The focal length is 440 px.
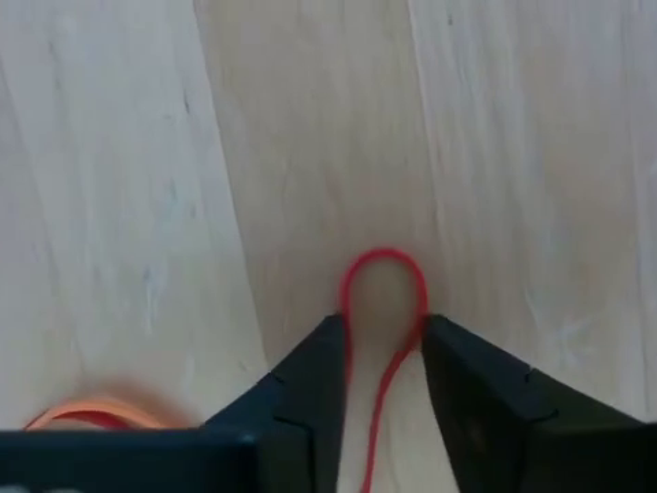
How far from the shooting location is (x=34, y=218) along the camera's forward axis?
0.100 meters

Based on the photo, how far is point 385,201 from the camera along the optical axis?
0.097 m

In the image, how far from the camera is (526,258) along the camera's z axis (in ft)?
0.320

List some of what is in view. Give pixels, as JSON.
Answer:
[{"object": "red rubber band", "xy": [381, 275]}, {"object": "strand", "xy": [377, 403]}, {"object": "orange band", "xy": [92, 412]}]

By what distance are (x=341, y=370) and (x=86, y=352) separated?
0.209 ft

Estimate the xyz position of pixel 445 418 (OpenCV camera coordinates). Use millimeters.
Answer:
(24, 35, 88)

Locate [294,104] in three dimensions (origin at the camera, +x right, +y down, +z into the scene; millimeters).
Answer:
(-7, -30, 94)

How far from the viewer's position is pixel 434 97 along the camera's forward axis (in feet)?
0.302

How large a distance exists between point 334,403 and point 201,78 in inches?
2.76

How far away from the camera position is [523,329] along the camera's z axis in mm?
101

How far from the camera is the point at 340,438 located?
0.086 m

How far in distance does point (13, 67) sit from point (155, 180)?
0.037m

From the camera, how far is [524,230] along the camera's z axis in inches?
3.80

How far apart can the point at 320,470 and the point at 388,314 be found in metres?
0.043

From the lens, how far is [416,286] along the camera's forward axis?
100 mm
